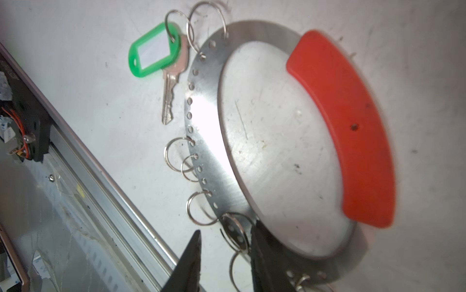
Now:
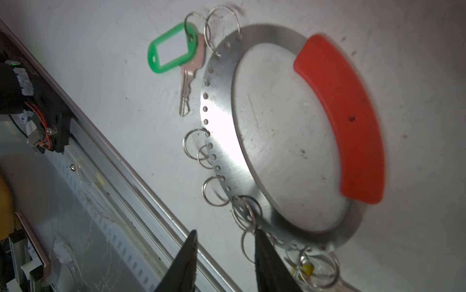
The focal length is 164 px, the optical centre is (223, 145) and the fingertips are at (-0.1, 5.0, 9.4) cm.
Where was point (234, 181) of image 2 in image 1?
[222, 197]
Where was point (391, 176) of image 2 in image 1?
[401, 195]
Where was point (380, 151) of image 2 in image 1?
[387, 167]
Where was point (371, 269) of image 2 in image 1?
out of view
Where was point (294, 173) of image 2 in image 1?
[288, 190]
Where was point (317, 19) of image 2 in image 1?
[311, 16]
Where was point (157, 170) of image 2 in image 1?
[139, 183]
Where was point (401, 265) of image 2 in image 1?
out of view
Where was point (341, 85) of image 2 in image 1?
[341, 89]
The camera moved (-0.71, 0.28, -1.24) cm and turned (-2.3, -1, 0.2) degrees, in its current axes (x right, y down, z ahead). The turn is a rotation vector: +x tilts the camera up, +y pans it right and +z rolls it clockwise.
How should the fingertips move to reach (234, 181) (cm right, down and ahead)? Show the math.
In image 1: (222, 197)
Lens distortion: small
With the camera's turn undone = (222, 197) rotated by (2.3, 1, -0.2) degrees = (225, 190)
Parallax in x = 225 - 234 = -9 px, too small to triangulate
Depth ≈ 11.9 cm
Right of the camera ≈ 0.8 cm
Down from the camera ≈ 2.4 cm
From the fingertips = (right, down, depth) - fingertips = (0.8, 2.4, 11.9) - (-0.1, 5.0, 9.4) = (0.9, -2.6, 2.5) cm
Would closing now pinch that exact spot? no
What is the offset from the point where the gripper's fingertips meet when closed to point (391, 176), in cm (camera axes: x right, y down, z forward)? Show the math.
In image 1: (401, 195)
Lens distortion: small
With the camera's turn undone = (401, 195) rotated by (2.3, 1, -0.2) degrees = (405, 188)
Parallax in x = 405 - 391 = 14 px
Pixels from centre = 405 - 223 = 182 px
Depth = (focal length * move right - pixels from centre * move ahead) / parallax = (164 * (-0.71) - 182 * (-1.24)) / 14 = (-116.44 - (-225.68)) / 14 = 109.24 / 14 = 7.8 cm
Right of the camera = (x - centre x) * depth / focal length = (391 - 223) * 7.8 / 164 = 8.0 cm
Down from the camera = (y - centre y) * depth / focal length = (176 - 145) * 7.8 / 164 = 1.5 cm
From the fingertips = (right, down, depth) - fingertips = (8.0, 1.5, 7.8) - (-0.1, 5.0, 9.4) = (8.1, -3.5, -1.6) cm
Would closing now pinch that exact spot? no
